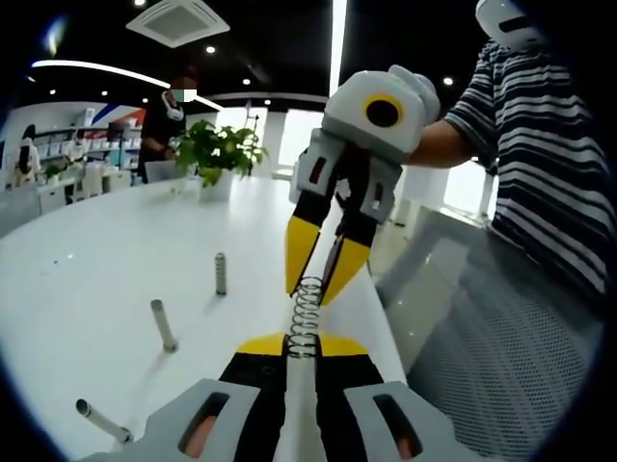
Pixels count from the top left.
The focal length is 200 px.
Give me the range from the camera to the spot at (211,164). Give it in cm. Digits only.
68.9
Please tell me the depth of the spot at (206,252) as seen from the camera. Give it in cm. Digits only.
34.3
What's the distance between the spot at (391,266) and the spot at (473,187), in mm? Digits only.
3985
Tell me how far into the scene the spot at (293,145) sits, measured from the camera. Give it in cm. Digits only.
457.3
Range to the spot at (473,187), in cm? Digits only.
273.8
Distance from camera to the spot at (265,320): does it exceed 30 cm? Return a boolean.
False
